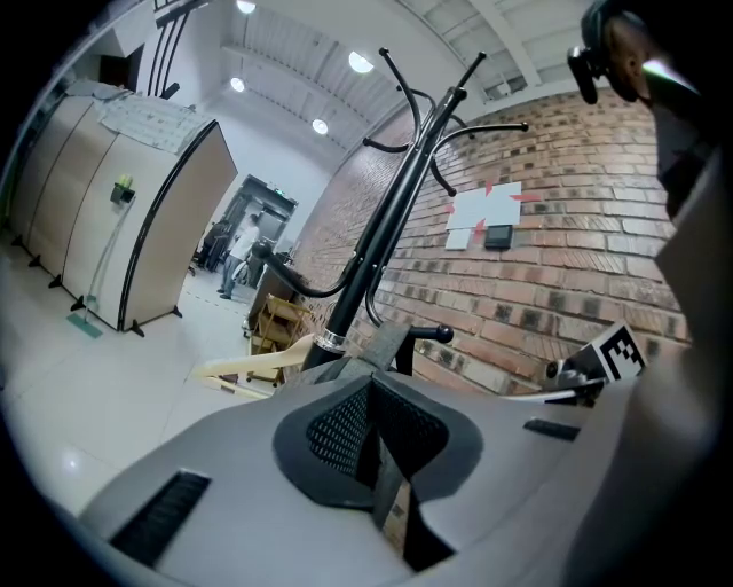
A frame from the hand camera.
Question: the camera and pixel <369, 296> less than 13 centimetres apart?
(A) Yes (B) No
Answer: B

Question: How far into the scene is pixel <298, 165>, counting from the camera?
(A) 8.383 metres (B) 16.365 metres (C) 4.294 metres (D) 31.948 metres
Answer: C

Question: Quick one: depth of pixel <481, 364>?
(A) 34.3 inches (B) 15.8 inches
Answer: B

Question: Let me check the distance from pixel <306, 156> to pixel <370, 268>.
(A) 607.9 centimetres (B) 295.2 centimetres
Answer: A

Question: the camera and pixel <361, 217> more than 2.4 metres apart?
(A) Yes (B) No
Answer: B

